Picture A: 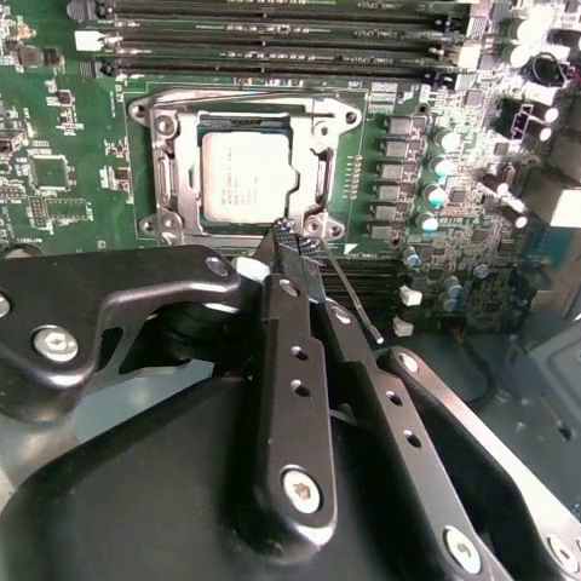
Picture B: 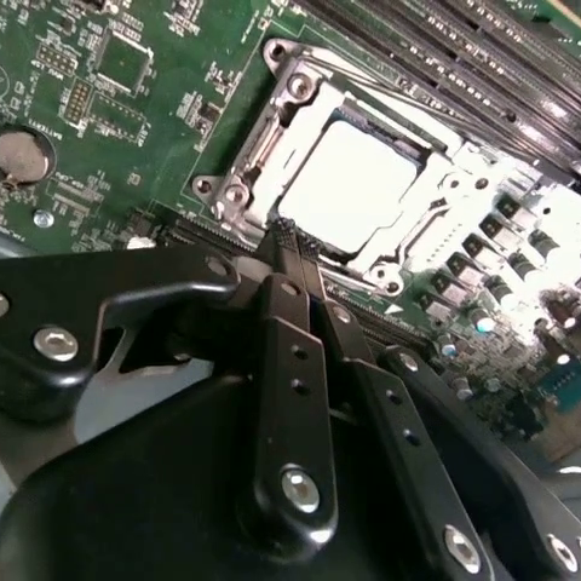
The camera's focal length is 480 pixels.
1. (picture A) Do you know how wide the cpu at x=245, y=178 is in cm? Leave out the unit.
4.3
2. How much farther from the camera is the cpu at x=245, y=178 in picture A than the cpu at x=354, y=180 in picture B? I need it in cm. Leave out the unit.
4.1
